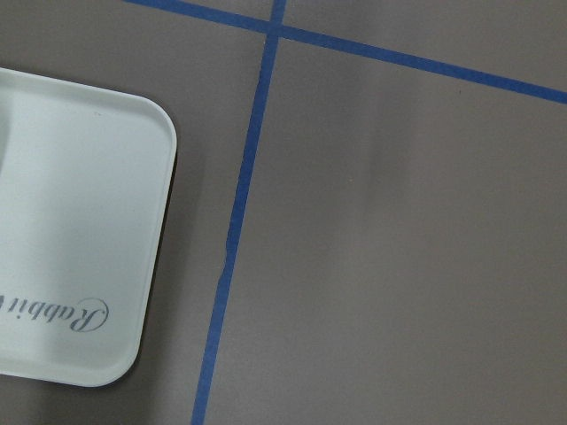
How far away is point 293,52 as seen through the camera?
0.333 m

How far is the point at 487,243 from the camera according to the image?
13.77 inches

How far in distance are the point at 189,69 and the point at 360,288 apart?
0.226 meters

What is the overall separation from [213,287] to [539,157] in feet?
0.982

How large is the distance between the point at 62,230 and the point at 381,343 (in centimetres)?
27.2

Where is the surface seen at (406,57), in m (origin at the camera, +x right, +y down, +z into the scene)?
(0.102, -0.128, 0.341)

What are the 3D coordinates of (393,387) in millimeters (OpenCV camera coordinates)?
(93, 149, 344)

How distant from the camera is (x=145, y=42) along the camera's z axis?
0.322m

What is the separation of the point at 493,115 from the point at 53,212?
368 mm

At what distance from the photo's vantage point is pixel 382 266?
1.121ft

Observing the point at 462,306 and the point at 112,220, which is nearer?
the point at 112,220

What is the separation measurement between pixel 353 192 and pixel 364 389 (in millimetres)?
165

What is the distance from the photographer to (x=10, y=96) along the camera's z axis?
31.1 centimetres

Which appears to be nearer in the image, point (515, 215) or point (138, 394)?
point (138, 394)

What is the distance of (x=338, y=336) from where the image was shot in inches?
13.35

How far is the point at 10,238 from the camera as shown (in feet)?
1.025

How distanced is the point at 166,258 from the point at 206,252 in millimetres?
32

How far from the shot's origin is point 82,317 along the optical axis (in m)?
0.318

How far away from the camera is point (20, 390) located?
31.6cm

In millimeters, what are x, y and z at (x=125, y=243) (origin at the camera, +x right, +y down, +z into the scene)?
(-124, 25, 320)

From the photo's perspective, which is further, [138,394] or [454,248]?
[454,248]
